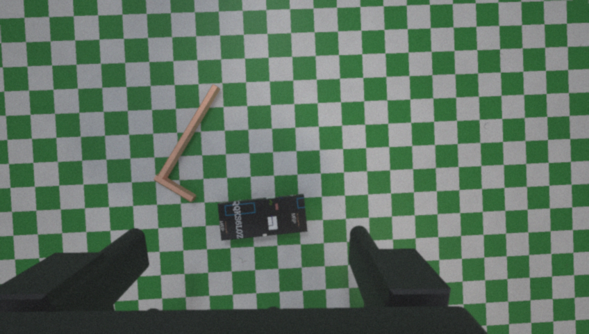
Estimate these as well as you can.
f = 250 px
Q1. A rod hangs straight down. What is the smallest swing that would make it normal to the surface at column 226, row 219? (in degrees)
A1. 0 deg

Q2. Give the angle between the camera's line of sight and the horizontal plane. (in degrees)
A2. 88 deg

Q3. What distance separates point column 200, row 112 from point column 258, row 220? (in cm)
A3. 9 cm

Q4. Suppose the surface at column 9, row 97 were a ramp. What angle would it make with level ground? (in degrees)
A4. 0 deg

